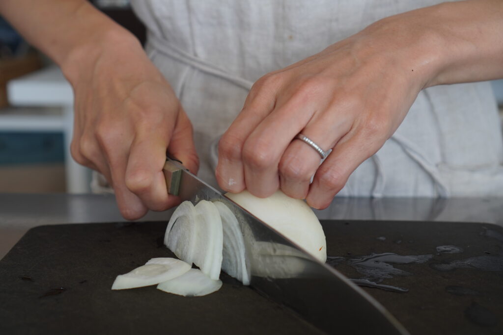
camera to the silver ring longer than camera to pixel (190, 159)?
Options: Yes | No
No

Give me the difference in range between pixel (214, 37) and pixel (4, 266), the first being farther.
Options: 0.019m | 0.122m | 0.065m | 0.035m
0.122m

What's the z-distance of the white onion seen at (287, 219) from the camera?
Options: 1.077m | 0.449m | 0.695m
0.449m

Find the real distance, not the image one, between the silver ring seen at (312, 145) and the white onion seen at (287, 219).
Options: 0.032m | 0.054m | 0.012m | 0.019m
0.054m

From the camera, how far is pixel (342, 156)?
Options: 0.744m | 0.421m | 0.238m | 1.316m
0.421m

